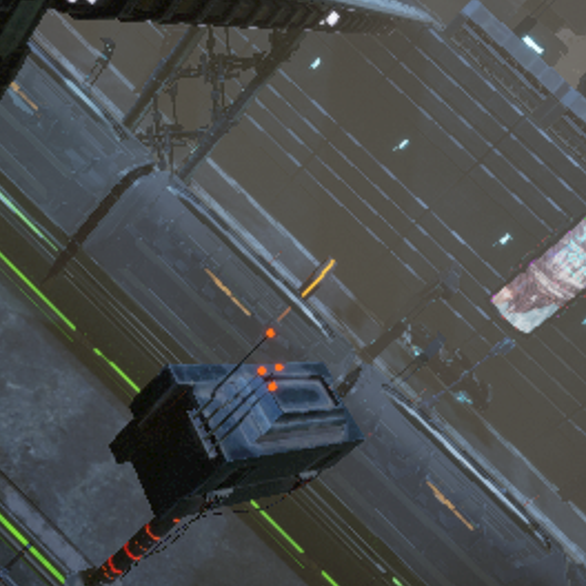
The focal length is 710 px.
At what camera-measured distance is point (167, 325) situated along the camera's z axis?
20766mm

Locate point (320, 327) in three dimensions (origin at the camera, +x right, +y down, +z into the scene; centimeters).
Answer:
(72, 91, 2011)

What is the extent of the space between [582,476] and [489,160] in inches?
646

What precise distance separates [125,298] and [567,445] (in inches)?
1018

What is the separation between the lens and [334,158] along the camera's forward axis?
35028 mm

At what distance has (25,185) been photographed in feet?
69.0

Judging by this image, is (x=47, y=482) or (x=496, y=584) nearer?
(x=47, y=482)

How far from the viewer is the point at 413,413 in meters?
20.2

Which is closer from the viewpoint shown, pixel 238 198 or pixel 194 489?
pixel 194 489

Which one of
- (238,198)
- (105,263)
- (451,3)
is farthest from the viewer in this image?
(451,3)

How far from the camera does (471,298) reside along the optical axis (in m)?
35.7

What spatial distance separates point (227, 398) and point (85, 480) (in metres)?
12.9

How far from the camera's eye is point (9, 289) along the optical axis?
21.9m

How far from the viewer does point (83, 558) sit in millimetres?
16635

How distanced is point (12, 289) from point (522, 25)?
84.9ft

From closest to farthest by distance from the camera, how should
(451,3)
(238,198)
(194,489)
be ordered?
(194,489) < (238,198) < (451,3)

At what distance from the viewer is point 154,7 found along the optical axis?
10.5 meters

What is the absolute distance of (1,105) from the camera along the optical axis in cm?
1964

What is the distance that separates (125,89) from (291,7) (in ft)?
69.6

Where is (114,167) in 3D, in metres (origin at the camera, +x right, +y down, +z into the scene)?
(-7.60, -5.35, 29.32)

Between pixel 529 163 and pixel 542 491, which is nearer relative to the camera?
pixel 529 163

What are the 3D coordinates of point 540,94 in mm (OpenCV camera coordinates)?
(11001, -8996, 32038)

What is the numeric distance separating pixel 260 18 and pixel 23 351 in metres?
11.9
